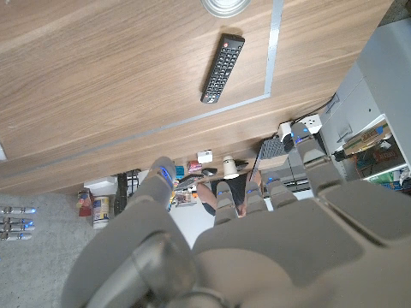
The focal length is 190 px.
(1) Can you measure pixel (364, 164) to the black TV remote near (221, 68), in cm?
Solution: 232.3cm
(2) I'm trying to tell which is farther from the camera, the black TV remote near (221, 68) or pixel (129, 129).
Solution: pixel (129, 129)
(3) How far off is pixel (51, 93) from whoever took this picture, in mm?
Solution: 421mm
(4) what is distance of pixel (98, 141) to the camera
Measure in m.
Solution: 0.629m
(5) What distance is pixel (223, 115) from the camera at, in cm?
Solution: 62.4cm
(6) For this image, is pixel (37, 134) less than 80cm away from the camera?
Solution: yes
